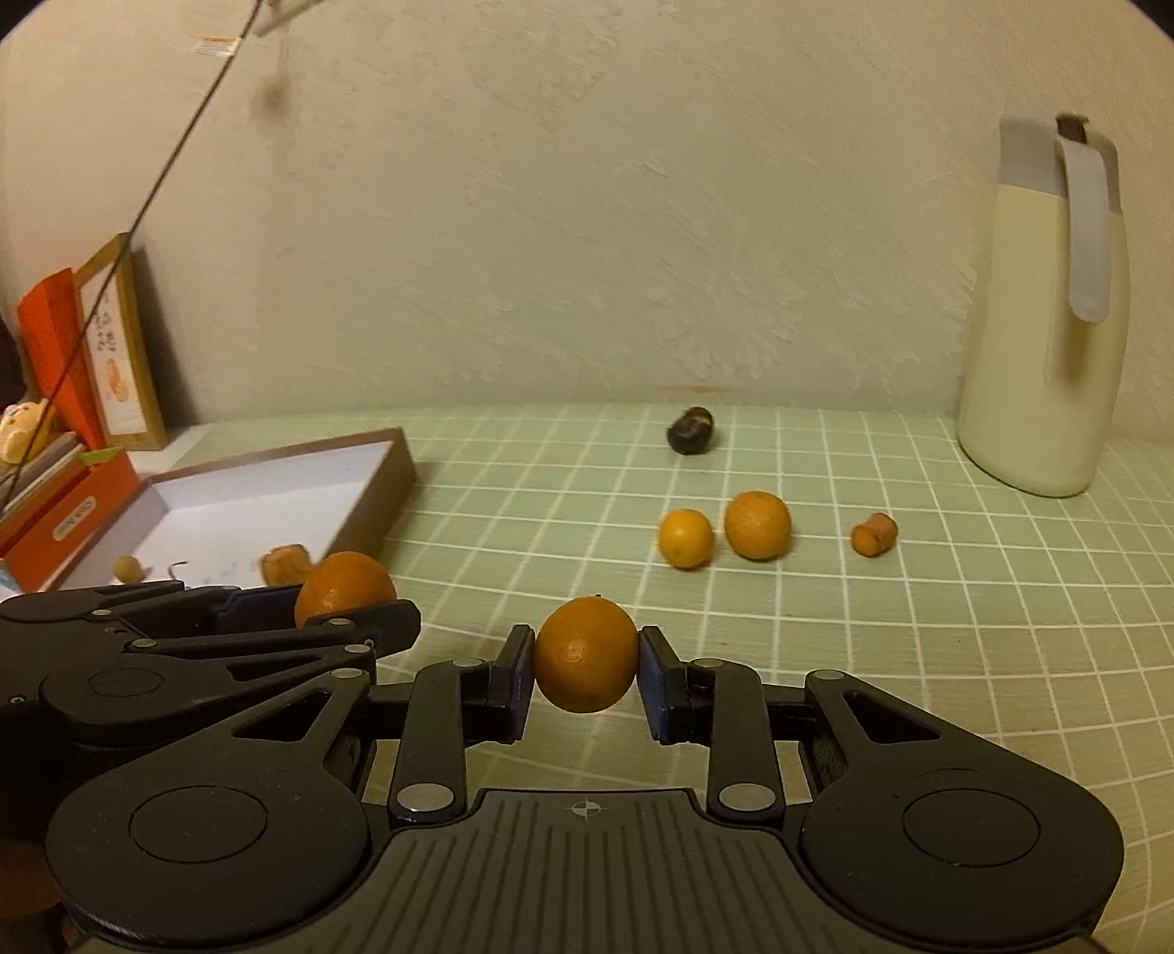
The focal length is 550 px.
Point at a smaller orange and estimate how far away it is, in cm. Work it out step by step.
Location: (687, 534)
Endpoints: (686, 508), (686, 569)
Span in the image = 569 - 508 = 61 px
Physical span ~ 3.3 cm
Depth = focal length * physical span / span in the image = 550 * 3.3 / 61 = 29.8 cm
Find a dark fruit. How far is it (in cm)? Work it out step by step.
Location: (690, 432)
Endpoints: (675, 450), (711, 414)
Span in the image = sqrt((711 - 675)**2 + (450 - 414)**2) = 51 px
Physical span ~ 3.9 cm
Depth = focal length * physical span / span in the image = 550 * 3.9 / 51 = 42.1 cm
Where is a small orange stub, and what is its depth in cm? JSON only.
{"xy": [874, 538], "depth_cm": 28.5}
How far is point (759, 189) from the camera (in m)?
0.377
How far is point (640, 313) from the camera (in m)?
0.470
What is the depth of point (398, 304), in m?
0.525
